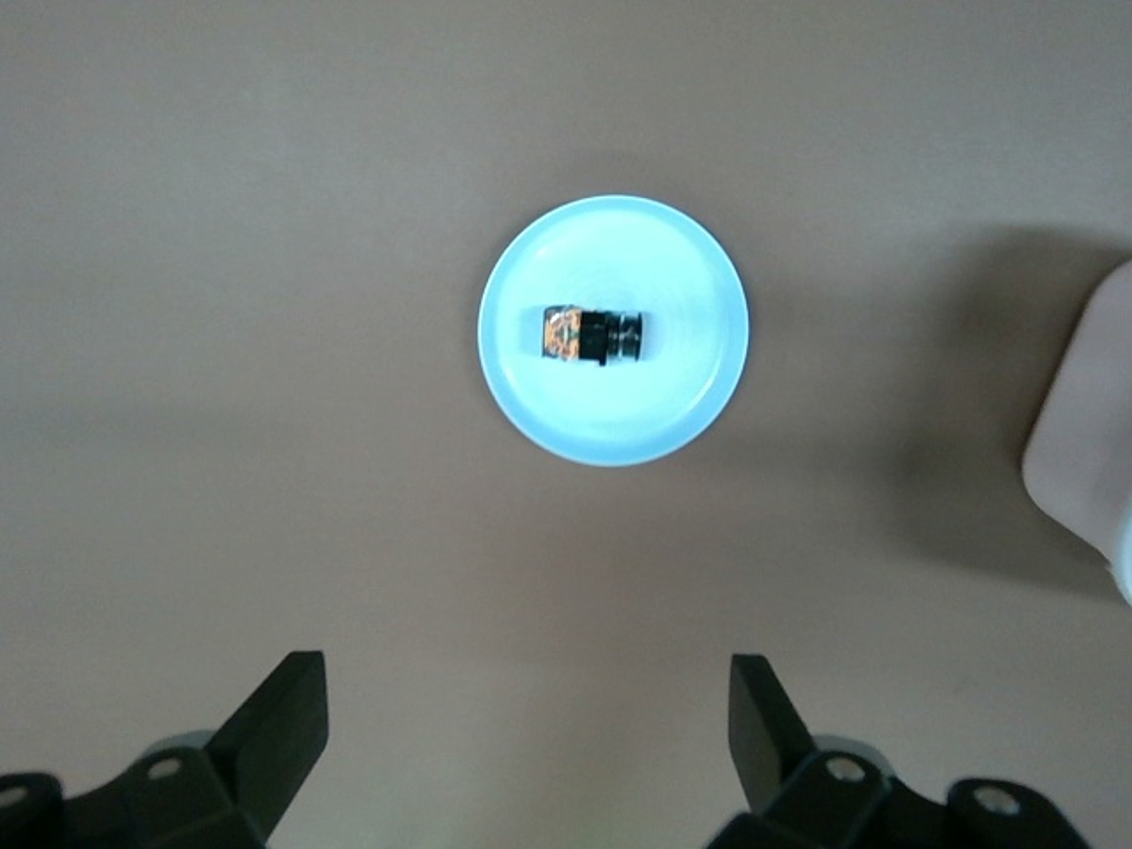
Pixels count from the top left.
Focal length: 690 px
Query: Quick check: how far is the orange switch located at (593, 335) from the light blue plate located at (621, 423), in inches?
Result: 3.0 in or so.
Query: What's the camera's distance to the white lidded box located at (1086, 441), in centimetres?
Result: The depth is 42.9 cm.
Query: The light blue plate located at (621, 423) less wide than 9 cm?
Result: No
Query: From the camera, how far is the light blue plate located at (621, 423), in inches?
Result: Estimated at 19.7 in.
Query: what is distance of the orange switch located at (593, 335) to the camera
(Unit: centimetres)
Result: I'd estimate 46.0 cm.
